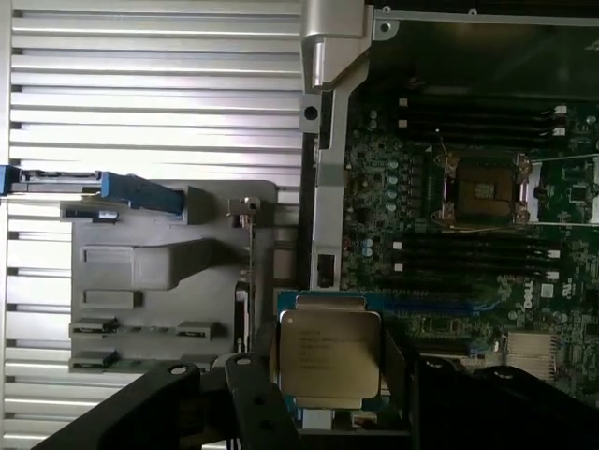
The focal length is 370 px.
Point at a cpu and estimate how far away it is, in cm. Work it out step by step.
Pixel: (329, 354)
Edge pixels: (330, 310), (330, 397)
Size in pixels = 397 - 310 = 87 px
Real size ≈ 3.3 cm
Depth = focal length · real size / size in pixels = 370 · 3.3 / 87 = 14.0 cm
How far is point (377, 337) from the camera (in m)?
0.140
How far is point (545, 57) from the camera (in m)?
0.264
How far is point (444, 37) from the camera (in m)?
0.236
